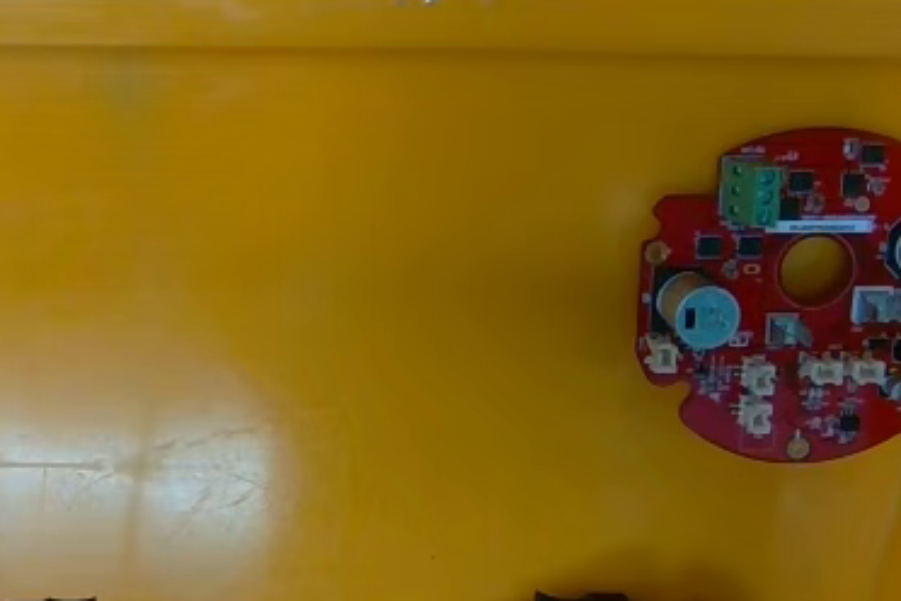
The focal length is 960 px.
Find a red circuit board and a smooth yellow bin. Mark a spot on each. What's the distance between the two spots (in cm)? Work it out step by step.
Red circuit board: at (853, 364), depth ≈ 24.6 cm
Smooth yellow bin: at (231, 90), depth ≈ 23.9 cm
Gap across the image ≈ 17.6 cm
Depth gap = 24.6 − 23.9 = 0.7 cm
Straight-line distance = √(gap across the image² + depth gap²) = √(17.6² + 0.7²) = 17.6 cm
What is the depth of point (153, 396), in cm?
27.0
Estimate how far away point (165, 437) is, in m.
0.275
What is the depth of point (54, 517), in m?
0.286
